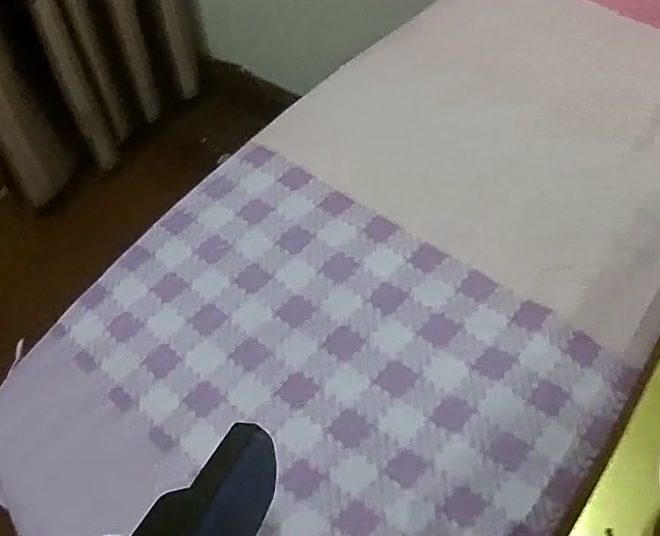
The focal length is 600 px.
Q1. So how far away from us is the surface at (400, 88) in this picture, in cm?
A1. The distance from the camera to the surface at (400, 88) is 31.5 cm.

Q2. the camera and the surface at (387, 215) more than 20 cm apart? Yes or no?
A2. yes

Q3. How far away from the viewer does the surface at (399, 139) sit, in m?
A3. The surface at (399, 139) has a depth from the camera of 0.292 m.

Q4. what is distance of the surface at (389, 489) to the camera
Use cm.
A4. The surface at (389, 489) appears at a camera distance of 19.8 cm.

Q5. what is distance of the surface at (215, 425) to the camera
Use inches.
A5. In this image, the depth of the surface at (215, 425) is roughly 8.6 in.

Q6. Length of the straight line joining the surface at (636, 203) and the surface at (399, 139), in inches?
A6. The surface at (636, 203) and the surface at (399, 139) sit about 4.8 in from each other.

